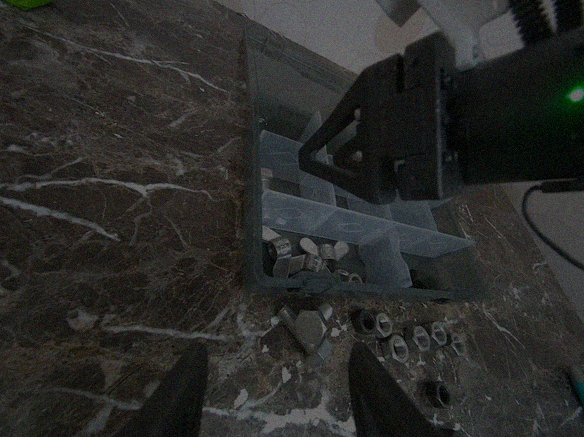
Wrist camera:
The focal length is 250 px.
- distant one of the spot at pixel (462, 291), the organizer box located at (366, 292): The spot at pixel (462, 291).
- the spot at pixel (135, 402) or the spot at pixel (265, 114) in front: The spot at pixel (135, 402).
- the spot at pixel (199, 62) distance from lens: 32 cm.
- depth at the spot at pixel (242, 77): 35 cm.
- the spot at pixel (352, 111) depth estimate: 15 cm.
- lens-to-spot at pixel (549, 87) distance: 10 cm.
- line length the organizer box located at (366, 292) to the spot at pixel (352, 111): 15 cm.
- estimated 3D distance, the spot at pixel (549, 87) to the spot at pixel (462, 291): 24 cm.
